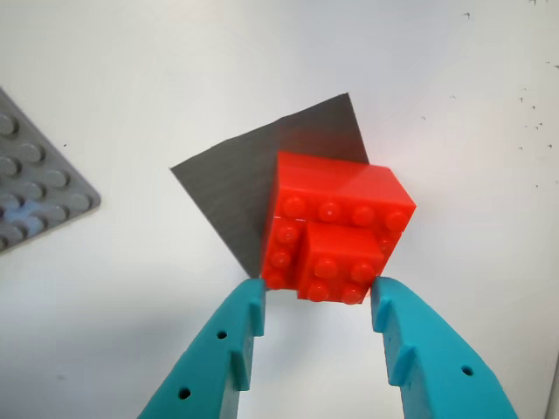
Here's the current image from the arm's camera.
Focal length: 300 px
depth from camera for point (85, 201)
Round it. approx. 3 in
